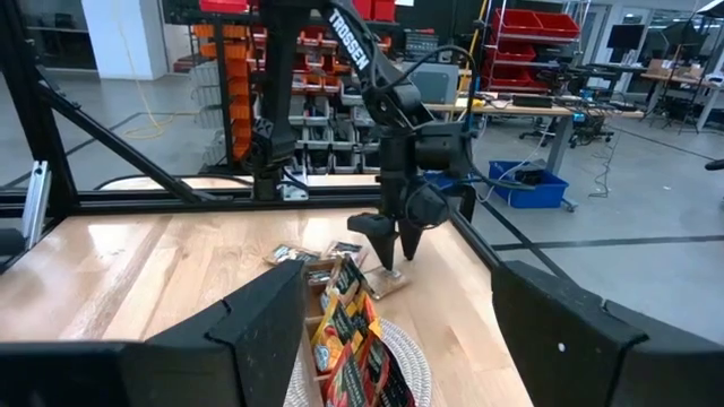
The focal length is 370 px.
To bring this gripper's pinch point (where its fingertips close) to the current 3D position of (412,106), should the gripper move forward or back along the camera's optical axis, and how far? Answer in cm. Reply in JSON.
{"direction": "forward", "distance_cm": 40.2}

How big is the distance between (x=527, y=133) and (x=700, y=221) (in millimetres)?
1894

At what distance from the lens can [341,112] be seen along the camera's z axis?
90.80 inches

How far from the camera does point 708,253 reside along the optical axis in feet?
7.25

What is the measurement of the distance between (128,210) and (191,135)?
318.7cm

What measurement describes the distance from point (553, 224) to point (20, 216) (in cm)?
261.5

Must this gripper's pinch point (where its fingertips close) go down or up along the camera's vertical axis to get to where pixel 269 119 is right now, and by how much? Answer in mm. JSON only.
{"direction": "up", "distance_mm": 172}

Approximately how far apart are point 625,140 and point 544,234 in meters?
3.13

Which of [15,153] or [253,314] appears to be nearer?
[253,314]

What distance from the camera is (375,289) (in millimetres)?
523

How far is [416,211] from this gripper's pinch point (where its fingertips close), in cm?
42.1

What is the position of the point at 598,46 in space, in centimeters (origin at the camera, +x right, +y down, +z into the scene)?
(293.6, -198.4, 454.4)

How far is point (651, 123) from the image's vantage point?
5.31m

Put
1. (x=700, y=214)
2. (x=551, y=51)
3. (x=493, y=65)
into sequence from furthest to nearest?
(x=551, y=51) > (x=493, y=65) > (x=700, y=214)

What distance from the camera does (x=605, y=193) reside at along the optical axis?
296.6cm

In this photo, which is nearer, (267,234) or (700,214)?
(267,234)

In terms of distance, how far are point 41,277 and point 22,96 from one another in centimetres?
28.9

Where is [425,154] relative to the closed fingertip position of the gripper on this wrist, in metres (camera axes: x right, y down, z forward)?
(0.072, -0.087, 0.387)

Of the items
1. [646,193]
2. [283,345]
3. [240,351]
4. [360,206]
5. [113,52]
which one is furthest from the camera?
[113,52]

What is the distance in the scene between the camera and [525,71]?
3662 mm

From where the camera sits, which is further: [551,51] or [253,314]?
[551,51]

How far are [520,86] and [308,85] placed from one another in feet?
7.58

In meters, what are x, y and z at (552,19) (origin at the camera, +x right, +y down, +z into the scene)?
(2.242, -2.213, 4.330)

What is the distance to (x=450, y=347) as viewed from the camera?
441mm

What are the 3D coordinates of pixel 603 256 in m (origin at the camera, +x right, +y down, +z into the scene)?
(1.394, 0.298, 2.121)

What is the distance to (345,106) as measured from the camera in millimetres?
2270

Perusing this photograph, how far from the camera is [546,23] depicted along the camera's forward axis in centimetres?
432.9
